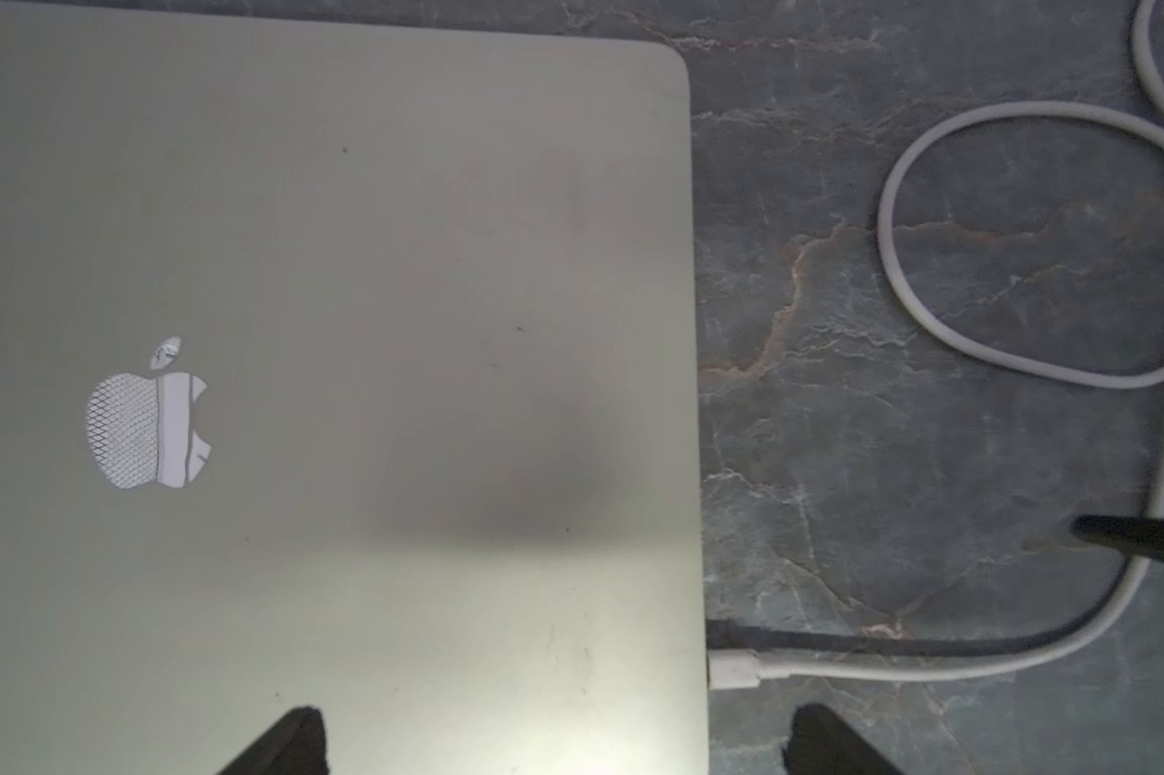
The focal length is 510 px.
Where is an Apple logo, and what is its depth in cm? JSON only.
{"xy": [144, 443], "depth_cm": 13.5}
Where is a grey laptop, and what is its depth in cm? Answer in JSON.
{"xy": [255, 392], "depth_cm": 13.9}
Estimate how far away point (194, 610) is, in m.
0.14
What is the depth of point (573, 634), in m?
0.15
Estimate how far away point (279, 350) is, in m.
0.14
